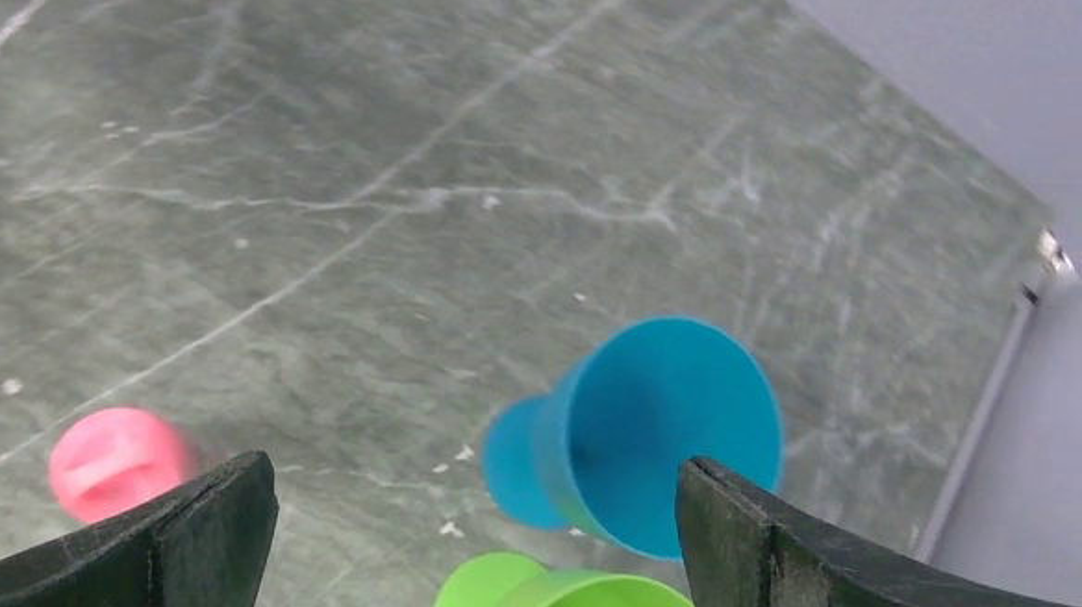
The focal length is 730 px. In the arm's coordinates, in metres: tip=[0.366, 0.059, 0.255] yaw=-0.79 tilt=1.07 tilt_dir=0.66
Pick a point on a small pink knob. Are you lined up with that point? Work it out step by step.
Small pink knob: pixel (121, 458)
Where the gripper would land if lowered straight down: (394, 490)
Offset right in the picture ≈ -0.100 m
Offset up in the picture ≈ 0.006 m
Picture right, in the arm's axes = (cos(yaw), sin(yaw)) = (cos(-0.79), sin(-0.79)) = (0.704, -0.710)
Picture up, in the arm's axes = (-sin(yaw), cos(yaw)) = (0.710, 0.704)
Move = offset right · picture right + offset up · picture up = -0.100 · (0.704, -0.710) + 0.006 · (0.710, 0.704) = (-0.066, 0.075) m
Goal = tip + move = (0.366, 0.059) + (-0.066, 0.075) = (0.300, 0.134) m
Length of the move = √((-0.066)² + 0.075²) = 0.100 m
Lined up (within 0.02 m)? 0.100 ≥ 0.02, so no
